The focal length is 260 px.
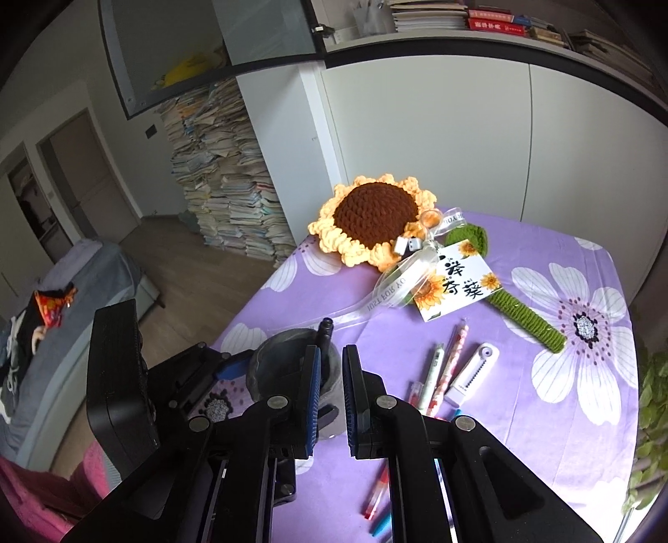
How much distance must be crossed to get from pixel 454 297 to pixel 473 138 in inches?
18.02

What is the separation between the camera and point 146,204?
8.544 feet

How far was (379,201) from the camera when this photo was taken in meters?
0.36

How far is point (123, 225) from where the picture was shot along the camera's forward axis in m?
2.70

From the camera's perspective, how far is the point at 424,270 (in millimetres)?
285

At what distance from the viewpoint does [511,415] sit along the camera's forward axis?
0.19 meters

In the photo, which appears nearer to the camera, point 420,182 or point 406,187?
point 406,187

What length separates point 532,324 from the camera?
229 mm

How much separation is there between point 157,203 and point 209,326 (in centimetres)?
228.3

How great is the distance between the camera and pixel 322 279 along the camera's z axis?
38.9 centimetres

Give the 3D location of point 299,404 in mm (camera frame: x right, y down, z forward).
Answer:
(-11, 40, 80)

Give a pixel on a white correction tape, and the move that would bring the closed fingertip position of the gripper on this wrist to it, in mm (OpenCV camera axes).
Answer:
[471,373], offset (140, 52, 93)

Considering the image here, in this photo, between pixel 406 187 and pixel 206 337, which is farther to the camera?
pixel 206 337

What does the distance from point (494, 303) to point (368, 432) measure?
27.4cm

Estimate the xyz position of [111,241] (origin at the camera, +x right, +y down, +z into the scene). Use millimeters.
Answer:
(-3067, -617, 2575)

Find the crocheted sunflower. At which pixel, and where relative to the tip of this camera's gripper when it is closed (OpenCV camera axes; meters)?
(375, 217), offset (0.061, -0.133, 0.226)

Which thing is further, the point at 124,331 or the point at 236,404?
the point at 236,404

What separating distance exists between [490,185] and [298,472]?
70.7 centimetres

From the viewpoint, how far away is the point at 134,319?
9.7 cm

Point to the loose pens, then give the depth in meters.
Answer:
(451, 367), 0.237 meters
